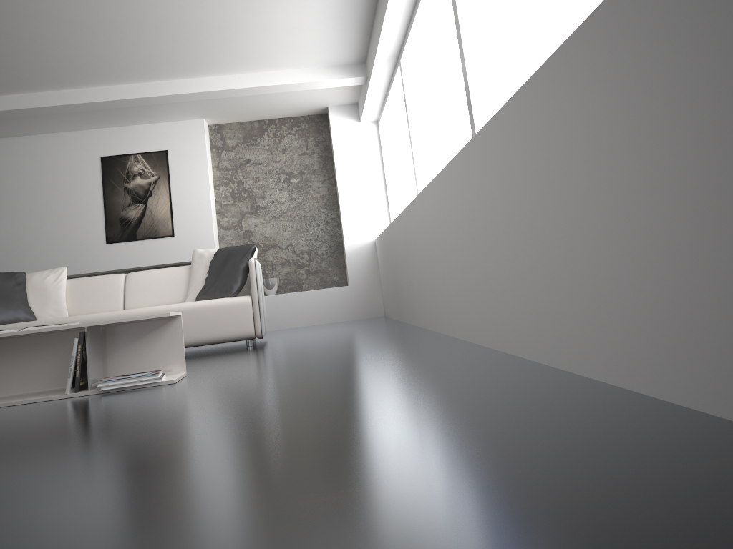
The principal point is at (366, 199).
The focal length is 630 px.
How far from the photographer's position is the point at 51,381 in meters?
3.03

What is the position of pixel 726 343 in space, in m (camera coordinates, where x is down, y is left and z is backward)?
(0.25, -0.63, -1.10)

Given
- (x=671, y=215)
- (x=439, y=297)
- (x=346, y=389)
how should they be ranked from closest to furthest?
(x=671, y=215), (x=346, y=389), (x=439, y=297)

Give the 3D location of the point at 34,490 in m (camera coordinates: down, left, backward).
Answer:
(0.57, 0.64, -1.22)

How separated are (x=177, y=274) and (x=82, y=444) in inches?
148

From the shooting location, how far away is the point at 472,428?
1.29 m

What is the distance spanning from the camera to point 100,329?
9.99 ft

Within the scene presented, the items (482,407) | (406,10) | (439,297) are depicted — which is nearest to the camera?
(482,407)

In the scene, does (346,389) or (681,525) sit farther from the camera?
(346,389)

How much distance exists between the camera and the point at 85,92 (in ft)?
19.4

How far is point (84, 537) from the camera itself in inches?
36.1

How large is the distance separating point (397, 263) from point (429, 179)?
2.58 ft

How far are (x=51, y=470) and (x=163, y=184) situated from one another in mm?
6045

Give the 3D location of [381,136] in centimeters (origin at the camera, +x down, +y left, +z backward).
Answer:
(-73, -18, -736)

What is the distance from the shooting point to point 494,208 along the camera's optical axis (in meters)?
2.40

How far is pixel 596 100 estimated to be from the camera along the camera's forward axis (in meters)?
1.48

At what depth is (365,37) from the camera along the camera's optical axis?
5.55m

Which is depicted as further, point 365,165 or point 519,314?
point 365,165

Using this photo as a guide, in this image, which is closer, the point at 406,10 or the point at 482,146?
the point at 482,146

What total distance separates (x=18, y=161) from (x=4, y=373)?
4791 mm

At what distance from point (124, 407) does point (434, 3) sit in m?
3.26

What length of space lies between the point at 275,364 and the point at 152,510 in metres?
2.16

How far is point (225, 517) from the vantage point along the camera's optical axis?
93 centimetres
